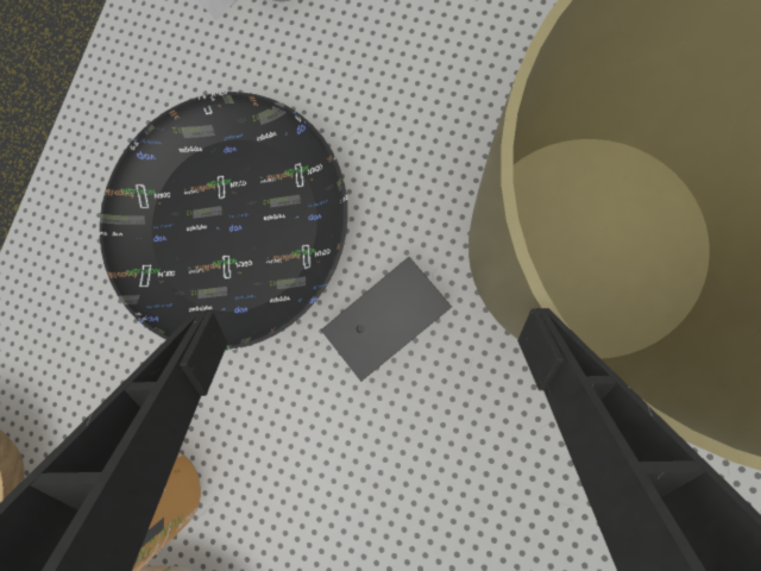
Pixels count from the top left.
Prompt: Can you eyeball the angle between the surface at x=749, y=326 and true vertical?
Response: 6 degrees

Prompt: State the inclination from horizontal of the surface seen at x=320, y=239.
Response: 25 degrees

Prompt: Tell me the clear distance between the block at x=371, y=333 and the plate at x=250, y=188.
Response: 1.9 cm

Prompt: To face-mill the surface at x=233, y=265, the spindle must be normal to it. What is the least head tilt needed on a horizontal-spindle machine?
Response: 90 degrees

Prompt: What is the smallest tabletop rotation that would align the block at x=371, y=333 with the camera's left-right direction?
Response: 39 degrees

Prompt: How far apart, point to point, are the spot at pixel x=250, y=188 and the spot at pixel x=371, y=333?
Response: 17.2 cm

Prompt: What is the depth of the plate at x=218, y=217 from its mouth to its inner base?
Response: 2.1 cm

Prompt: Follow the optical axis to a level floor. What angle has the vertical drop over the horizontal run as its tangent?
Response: 83 degrees

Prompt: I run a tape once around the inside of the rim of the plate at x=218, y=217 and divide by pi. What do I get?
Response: 21.6 cm

